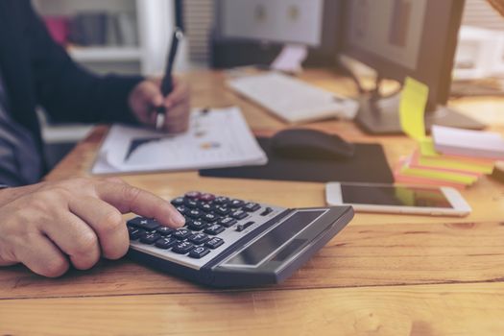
**Question:** Along whichever side is longest, how long is the monitor stand?
[A] 0.144m
[B] 0.215m
**Answer:** [B]

**Question:** What's the as-the-crow-flies distance from the monitor stand near (390, 116) to the white paper document near (183, 148)?
[A] 0.369m
[B] 1.265m
[C] 2.341m
[D] 0.684m
**Answer:** [A]

